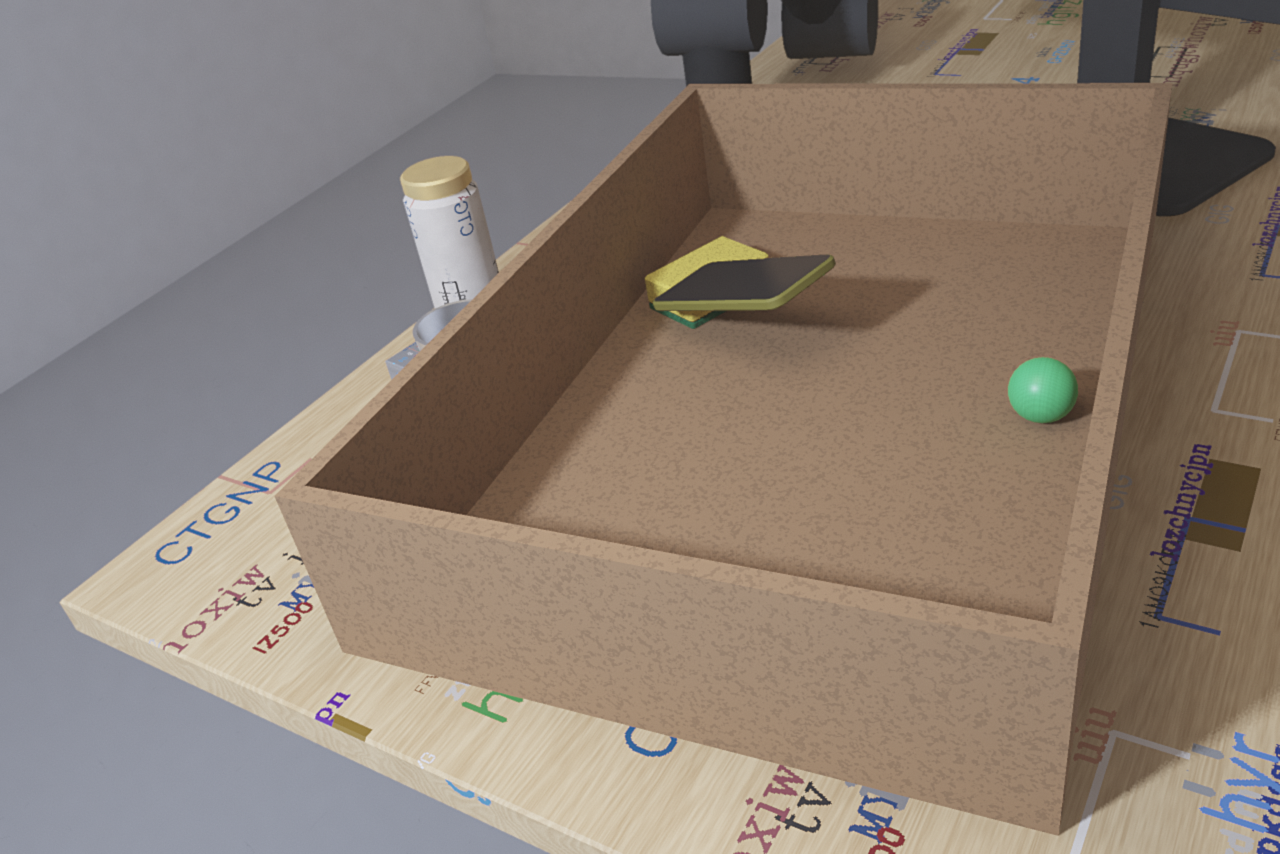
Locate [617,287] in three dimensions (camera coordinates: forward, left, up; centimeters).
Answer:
(91.0, 1.8, 11.3)

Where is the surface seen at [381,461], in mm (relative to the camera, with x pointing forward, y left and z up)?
(654, 151, -20)

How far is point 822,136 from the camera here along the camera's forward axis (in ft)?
3.230

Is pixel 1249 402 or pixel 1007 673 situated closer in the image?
pixel 1007 673

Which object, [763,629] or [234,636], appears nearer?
[763,629]

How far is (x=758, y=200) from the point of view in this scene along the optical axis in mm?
1048

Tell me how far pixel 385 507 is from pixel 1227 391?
545 millimetres

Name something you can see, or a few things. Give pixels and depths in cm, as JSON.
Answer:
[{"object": "phone", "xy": [745, 284], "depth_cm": 81.0}]

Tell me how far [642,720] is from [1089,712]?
22.1 cm

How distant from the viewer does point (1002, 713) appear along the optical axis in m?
0.468

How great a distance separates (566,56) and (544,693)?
3.773 metres

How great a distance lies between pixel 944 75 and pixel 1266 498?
2.499ft

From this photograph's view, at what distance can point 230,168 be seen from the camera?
10.664ft

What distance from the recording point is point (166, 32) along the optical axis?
2.993 meters

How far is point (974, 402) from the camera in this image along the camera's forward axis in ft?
2.499

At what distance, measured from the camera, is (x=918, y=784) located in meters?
0.518

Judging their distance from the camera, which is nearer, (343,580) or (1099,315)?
(343,580)

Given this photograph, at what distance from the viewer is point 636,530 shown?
2.318 ft
